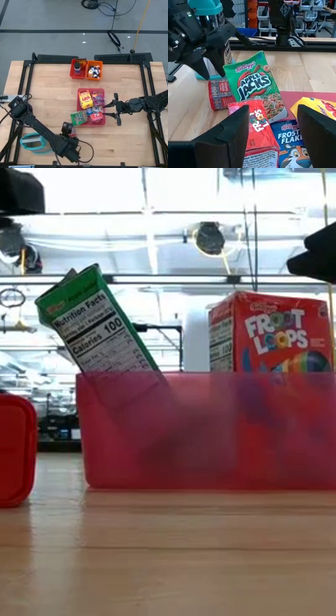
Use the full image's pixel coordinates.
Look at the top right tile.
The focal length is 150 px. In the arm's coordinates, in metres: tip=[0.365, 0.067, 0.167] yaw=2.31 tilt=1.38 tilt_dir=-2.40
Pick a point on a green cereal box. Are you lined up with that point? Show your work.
Green cereal box: at (254, 86)
Going straight down, the gripper lands at: (270, 161)
Offset right in the image ~ -0.019 m
Offset up in the image ~ 0.129 m
Image right, in the arm's axes = (cos(yaw), sin(yaw)) = (cos(2.31), sin(2.31)) = (-0.674, 0.739)
Image up, in the arm's axes = (-sin(yaw), cos(yaw)) = (-0.739, -0.674)
Move = offset right * image right + offset up * image up = -0.019 * (-0.674, 0.739) + 0.129 * (-0.739, -0.674) = (-0.083, -0.101) m
New position = tip + move = (0.365, 0.067) + (-0.083, -0.101) = (0.282, -0.034) m
Distance to move = sqrt((-0.083)**2 + (-0.101)**2) = 0.131 m
Lined up (within 0.02 m)? 0.131 >= 0.02, so no
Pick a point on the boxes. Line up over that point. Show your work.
Boxes: at (295, 135)
Going straight down, the gripper lands at: (270, 161)
Offset right in the image ~ 0.047 m
Offset up in the image ~ 0.081 m
Image right, in the arm's axes = (cos(yaw), sin(yaw)) = (cos(2.31), sin(2.31)) = (-0.674, 0.739)
Image up, in the arm's axes = (-sin(yaw), cos(yaw)) = (-0.739, -0.674)
Move = offset right * image right + offset up * image up = 0.047 * (-0.674, 0.739) + 0.081 * (-0.739, -0.674) = (-0.092, -0.020) m
New position = tip + move = (0.365, 0.067) + (-0.092, -0.020) = (0.273, 0.047) m
Distance to move = sqrt((-0.092)**2 + (-0.020)**2) = 0.094 m
Lined up before the move (within 0.02 m)? 0.094 >= 0.02, so no
